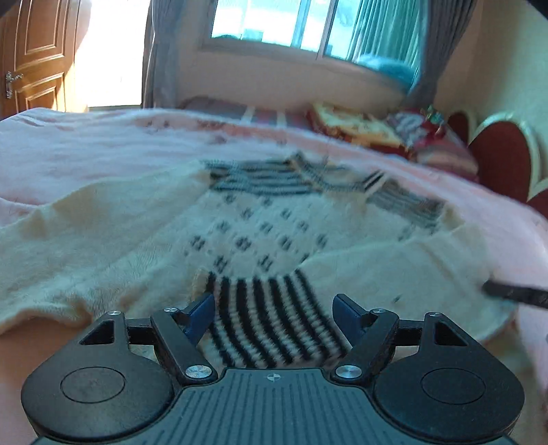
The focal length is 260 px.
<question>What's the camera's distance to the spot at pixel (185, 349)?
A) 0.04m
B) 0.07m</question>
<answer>B</answer>
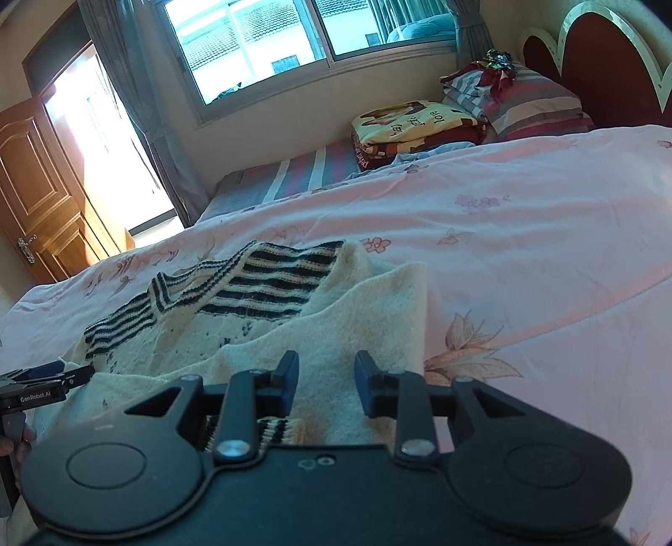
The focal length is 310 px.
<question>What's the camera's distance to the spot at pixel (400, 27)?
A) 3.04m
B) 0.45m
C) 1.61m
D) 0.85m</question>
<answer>C</answer>
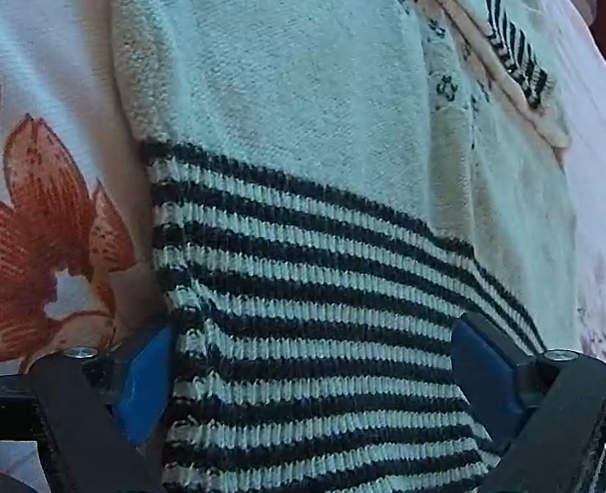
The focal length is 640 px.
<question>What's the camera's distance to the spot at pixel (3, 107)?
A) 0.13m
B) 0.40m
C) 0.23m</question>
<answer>A</answer>
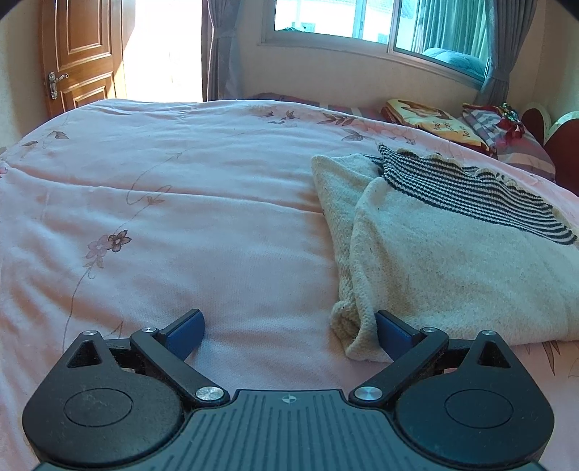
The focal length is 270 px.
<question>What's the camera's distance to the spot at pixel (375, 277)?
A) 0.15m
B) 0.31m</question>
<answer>A</answer>
